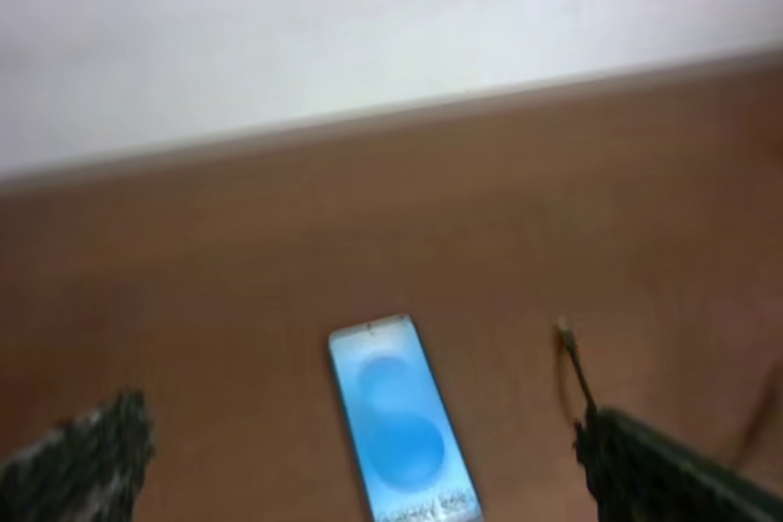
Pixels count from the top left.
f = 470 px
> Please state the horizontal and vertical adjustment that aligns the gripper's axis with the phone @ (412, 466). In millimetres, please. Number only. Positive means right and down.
29, 210
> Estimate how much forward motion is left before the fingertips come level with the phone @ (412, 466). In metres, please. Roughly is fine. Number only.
0.17
